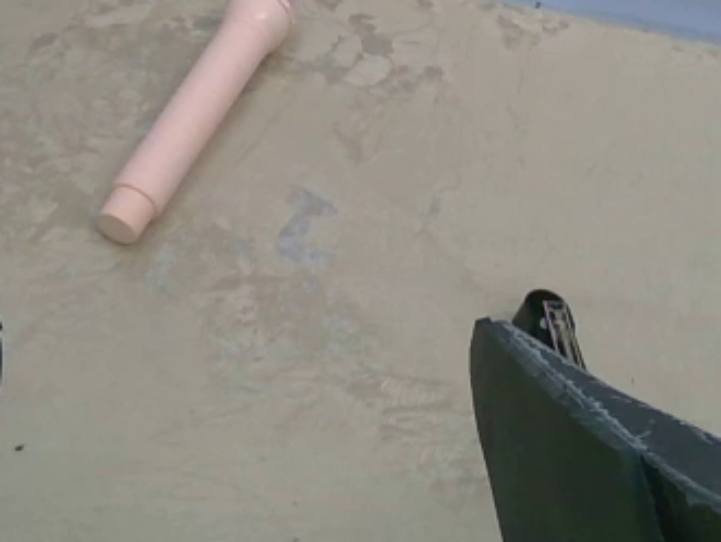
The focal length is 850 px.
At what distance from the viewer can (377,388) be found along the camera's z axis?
45.8 centimetres

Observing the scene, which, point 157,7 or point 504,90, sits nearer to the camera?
point 157,7

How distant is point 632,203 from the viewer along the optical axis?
0.596 meters

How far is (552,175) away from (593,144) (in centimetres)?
5.4

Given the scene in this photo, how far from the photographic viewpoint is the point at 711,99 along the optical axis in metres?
0.692

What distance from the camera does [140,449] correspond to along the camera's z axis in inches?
15.83

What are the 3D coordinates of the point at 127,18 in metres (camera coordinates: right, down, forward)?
(-0.161, -0.175, 0.563)

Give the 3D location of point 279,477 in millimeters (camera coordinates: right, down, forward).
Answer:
(-40, 99, 415)

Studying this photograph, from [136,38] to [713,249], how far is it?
1.359ft

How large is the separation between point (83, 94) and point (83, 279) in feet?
0.453

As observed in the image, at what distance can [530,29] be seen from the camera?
2.233ft

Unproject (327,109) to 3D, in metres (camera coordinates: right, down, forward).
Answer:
(-0.023, -0.109, 0.565)

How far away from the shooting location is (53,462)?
15.23 inches

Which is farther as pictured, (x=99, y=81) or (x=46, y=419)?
(x=99, y=81)

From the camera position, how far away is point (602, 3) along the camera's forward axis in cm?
72.8

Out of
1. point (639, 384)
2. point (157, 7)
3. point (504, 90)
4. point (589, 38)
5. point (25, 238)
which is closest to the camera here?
point (25, 238)

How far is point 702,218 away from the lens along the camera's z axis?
0.606 metres

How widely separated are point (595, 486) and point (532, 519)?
0.024 meters

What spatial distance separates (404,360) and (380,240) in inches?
3.13

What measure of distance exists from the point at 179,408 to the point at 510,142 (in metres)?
0.306

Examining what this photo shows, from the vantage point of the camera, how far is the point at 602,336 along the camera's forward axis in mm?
521

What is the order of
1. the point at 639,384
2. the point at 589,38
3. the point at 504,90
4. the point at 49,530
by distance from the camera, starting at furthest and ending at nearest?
the point at 589,38, the point at 504,90, the point at 639,384, the point at 49,530
